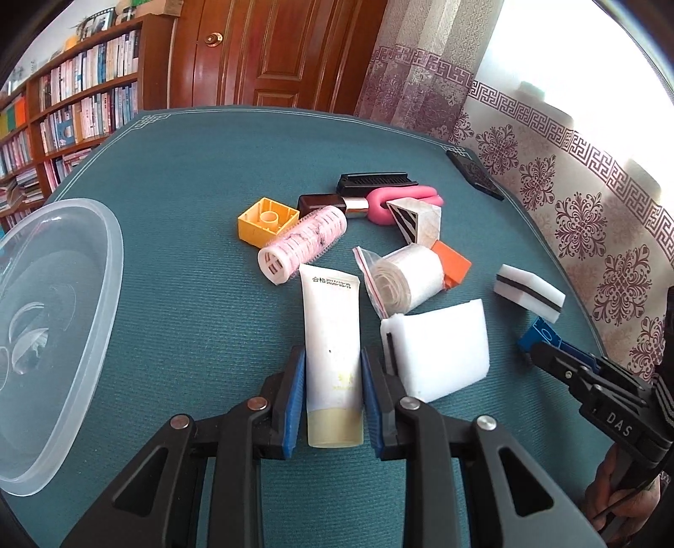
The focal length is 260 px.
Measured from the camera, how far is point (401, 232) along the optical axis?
229mm

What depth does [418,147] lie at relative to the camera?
0.427 m

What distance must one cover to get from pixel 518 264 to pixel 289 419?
1.001ft

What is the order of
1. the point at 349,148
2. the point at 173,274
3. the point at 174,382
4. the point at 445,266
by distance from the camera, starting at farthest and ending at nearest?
the point at 349,148 → the point at 445,266 → the point at 173,274 → the point at 174,382

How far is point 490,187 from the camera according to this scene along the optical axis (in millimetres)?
373

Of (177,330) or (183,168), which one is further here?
(183,168)

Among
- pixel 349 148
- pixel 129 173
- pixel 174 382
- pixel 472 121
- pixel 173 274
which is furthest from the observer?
pixel 472 121

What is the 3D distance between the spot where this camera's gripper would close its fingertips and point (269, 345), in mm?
35

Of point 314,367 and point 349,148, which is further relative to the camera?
point 349,148

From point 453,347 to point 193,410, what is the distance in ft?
0.442

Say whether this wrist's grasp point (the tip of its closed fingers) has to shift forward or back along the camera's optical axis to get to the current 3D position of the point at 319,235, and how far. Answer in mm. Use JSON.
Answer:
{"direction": "forward", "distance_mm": 37}

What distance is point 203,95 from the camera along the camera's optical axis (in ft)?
2.584

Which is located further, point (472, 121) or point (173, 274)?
point (472, 121)

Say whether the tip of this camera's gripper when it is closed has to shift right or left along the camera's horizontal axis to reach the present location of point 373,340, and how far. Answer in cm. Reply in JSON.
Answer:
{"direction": "right", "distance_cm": 2.5}

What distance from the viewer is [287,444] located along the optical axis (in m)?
0.067

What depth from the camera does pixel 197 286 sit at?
0.148 meters

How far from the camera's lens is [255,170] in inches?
9.66

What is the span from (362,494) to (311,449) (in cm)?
3.5

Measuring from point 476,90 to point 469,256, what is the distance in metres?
0.507

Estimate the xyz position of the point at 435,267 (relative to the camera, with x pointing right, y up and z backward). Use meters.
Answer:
(0.066, 0.013, -0.155)

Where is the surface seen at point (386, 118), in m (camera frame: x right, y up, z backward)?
(0.134, 0.422, -0.535)

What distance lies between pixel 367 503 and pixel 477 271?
21.3cm

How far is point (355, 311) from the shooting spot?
5.15 inches

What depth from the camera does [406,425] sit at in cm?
7.3

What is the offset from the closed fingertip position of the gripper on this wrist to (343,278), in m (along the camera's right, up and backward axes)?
(0.006, 0.040, -0.010)

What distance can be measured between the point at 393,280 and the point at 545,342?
128 mm

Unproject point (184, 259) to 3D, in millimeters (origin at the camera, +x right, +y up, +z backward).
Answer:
(-103, 20, -158)
